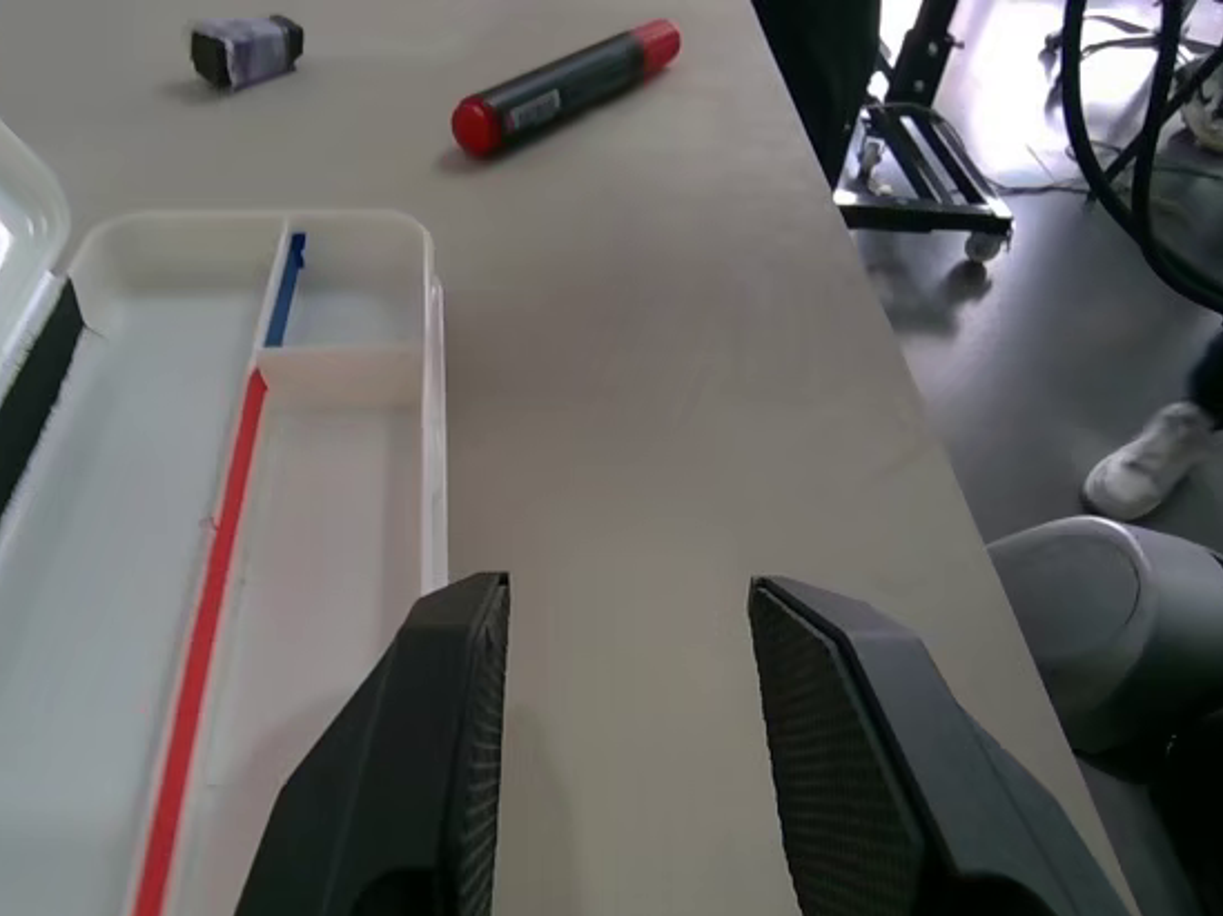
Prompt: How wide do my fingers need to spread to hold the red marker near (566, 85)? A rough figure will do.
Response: I'd estimate 0.02 m.

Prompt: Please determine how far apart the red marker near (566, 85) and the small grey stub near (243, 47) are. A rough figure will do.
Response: I'd say 0.12 m.

